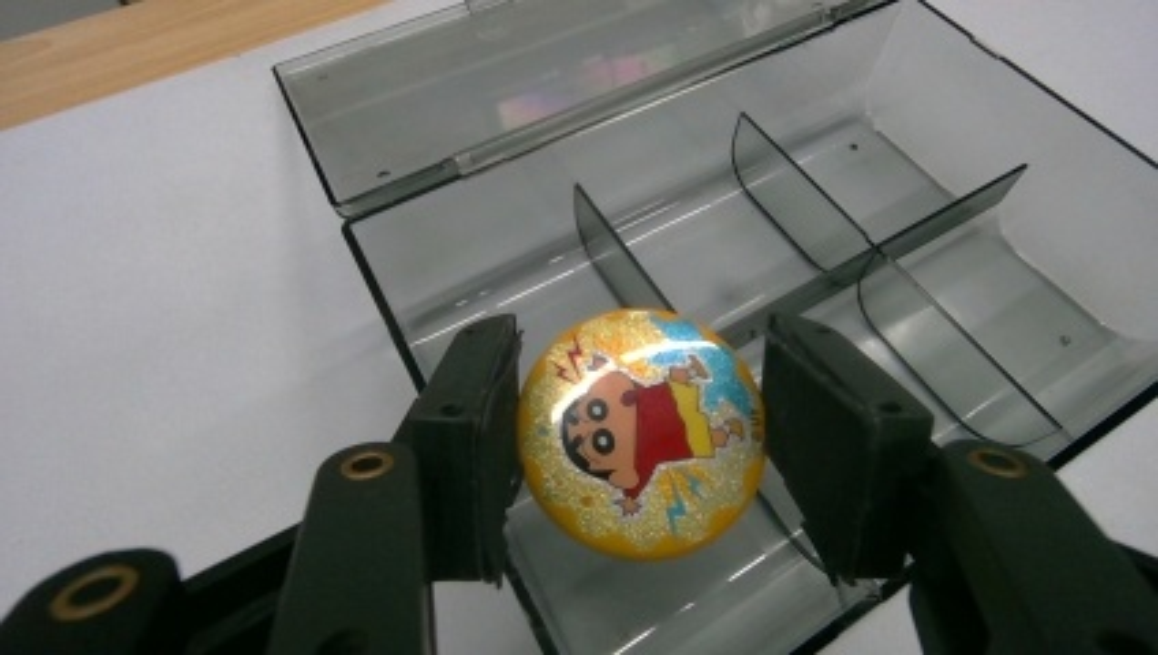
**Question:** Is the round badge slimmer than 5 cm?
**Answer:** yes

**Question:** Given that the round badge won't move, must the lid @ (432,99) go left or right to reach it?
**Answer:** right

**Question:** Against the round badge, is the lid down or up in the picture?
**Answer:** up

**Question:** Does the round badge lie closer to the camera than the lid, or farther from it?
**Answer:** closer

